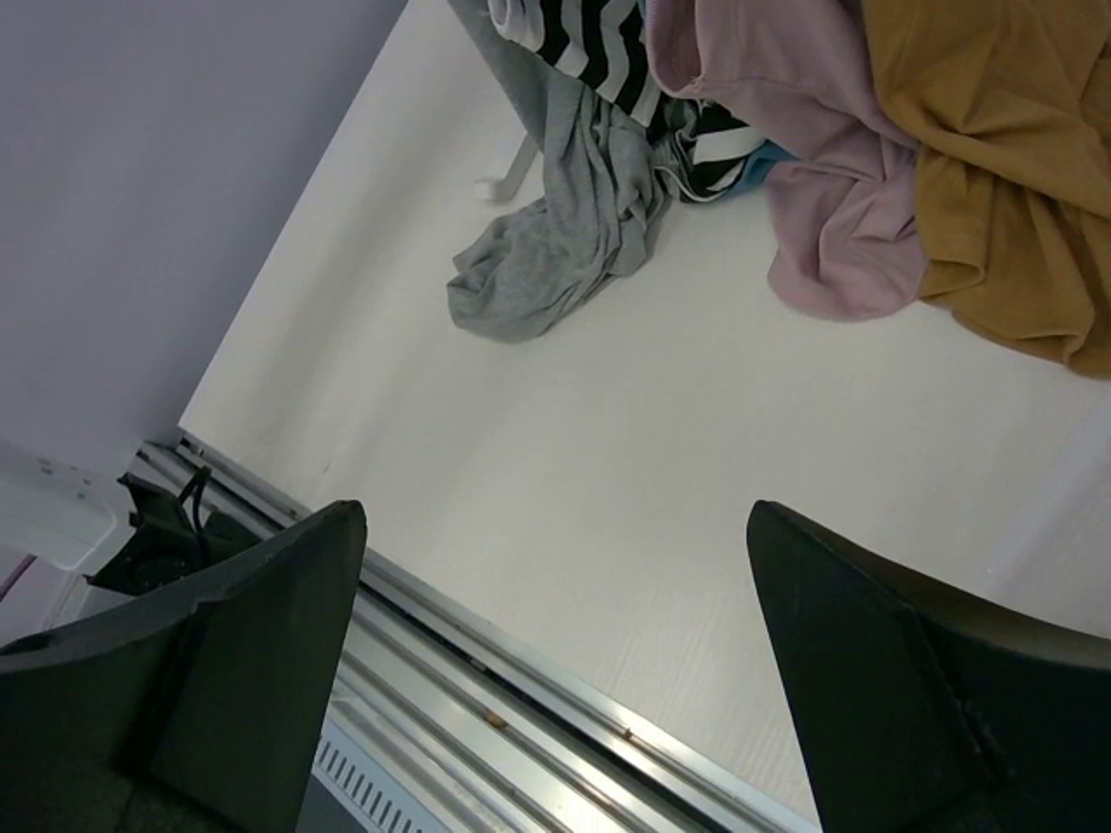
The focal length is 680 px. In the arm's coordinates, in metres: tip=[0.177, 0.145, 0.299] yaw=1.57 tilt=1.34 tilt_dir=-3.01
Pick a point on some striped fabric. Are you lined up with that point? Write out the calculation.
Striped fabric: at (592, 39)
Going straight down, the gripper lands at: (819, 646)
Gap right in the picture ≈ -0.050 m
Gap up in the picture ≈ 0.358 m
Picture right, in the arm's axes = (cos(yaw), sin(yaw)) = (cos(1.57), sin(1.57)) = (0.001, 1.000)
Picture up, in the arm's axes = (-sin(yaw), cos(yaw)) = (-1.000, 0.001)
Move = gap right * picture right + gap up * picture up = -0.050 * (0.001, 1.000) + 0.358 * (-1.000, 0.001) = (-0.358, -0.050) m
New position = tip + move = (0.177, 0.145) + (-0.358, -0.050) = (-0.181, 0.095) m
Distance to move = sqrt((-0.358)^2 + (-0.050)^2) = 0.361 m
Lined up (within 0.02 m)? 0.361 >= 0.02, so no
